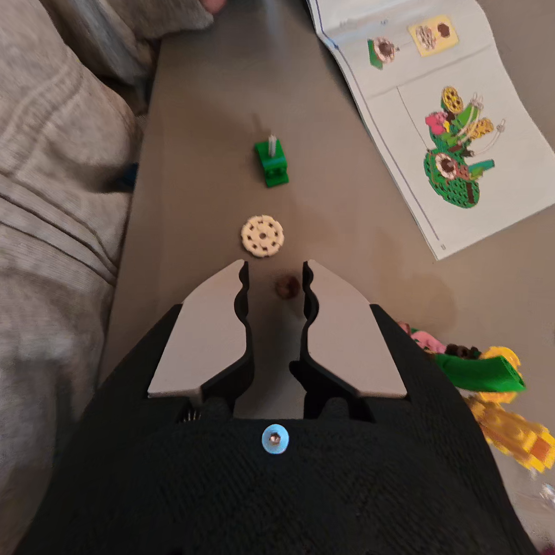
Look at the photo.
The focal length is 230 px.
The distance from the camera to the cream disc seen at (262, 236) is 161 mm.
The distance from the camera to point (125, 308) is 150 mm.
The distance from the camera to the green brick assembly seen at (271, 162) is 153 mm.
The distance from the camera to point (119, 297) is 150 mm.
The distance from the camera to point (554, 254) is 169 mm.
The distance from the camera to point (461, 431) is 55 mm.
